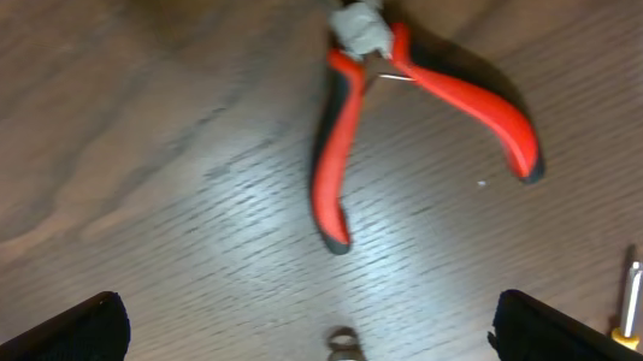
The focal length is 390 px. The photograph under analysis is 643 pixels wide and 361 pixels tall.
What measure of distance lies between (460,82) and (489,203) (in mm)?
63

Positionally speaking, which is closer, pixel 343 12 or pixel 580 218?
pixel 343 12

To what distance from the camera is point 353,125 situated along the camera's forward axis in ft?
0.434

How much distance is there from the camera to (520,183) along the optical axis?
0.531 feet

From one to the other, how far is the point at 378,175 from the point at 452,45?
0.054 meters

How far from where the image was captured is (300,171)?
0.503 feet

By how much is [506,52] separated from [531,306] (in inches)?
3.46

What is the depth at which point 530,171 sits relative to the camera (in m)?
0.143

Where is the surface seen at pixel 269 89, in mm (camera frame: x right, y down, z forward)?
(-18, -32, 136)

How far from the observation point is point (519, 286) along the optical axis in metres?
0.194

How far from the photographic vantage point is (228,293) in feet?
0.608

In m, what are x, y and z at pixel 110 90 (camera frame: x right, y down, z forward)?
(-0.074, -0.031, 0.133)

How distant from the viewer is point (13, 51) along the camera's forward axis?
0.124 meters

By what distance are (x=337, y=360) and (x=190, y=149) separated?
0.135m

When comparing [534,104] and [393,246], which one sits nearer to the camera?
[534,104]

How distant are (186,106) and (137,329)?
12.7 centimetres

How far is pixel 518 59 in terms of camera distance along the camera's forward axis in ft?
0.446

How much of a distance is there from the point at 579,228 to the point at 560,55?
0.081 meters

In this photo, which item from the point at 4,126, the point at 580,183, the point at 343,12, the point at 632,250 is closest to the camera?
the point at 343,12

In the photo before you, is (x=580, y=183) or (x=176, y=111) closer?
(x=176, y=111)

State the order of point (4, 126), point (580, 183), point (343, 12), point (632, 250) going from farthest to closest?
point (632, 250)
point (580, 183)
point (4, 126)
point (343, 12)

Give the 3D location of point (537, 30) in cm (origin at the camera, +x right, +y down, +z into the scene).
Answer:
(7.1, -4.9, 13.1)

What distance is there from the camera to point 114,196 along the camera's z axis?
15.5cm
